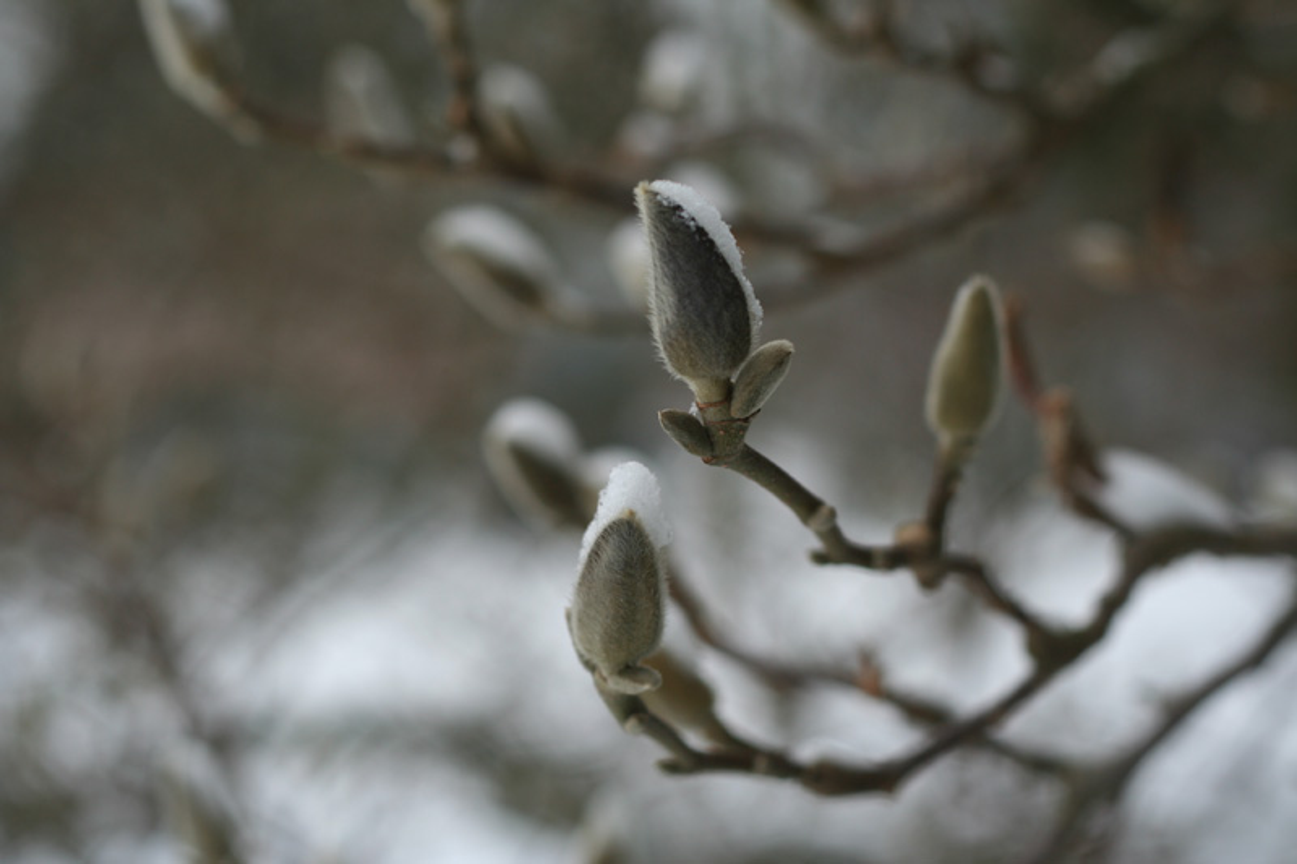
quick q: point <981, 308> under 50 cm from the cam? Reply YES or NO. YES.
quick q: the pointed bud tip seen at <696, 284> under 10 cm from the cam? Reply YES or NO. NO.
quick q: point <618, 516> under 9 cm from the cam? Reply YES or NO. NO.
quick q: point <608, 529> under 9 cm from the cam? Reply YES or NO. NO.
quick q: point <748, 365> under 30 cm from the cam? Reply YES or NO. YES.
